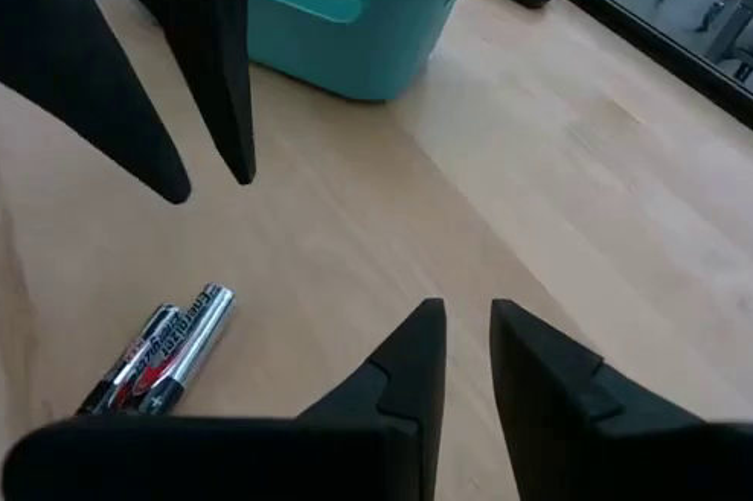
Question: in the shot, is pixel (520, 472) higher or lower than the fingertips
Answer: In the shot, pixel (520, 472) appears lower than the fingertips.

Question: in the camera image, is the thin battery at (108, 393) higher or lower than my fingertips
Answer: In the camera image, the thin battery at (108, 393) appears lower than the fingertips.

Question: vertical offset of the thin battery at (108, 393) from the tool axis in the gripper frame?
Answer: Shift 1.7 inches down.

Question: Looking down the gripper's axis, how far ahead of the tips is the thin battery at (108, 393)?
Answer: About 1.0 inches, forward only.

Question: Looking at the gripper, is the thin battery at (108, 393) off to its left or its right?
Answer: My answer: left.

